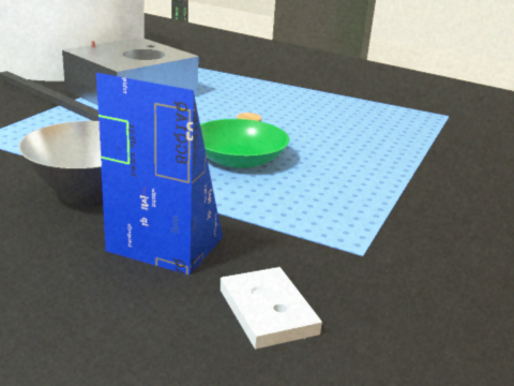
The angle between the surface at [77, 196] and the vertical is 35 degrees.
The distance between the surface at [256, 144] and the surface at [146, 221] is 24 centimeters.
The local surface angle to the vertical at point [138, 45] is 88 degrees.
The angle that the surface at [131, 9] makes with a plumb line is 2 degrees.
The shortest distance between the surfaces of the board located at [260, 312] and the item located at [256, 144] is 17 centimeters.
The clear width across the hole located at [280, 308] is 1 centimeter.
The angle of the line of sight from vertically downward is 63 degrees.
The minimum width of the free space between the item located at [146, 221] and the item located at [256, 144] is 10 centimeters.
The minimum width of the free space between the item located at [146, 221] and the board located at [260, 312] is 3 centimeters.
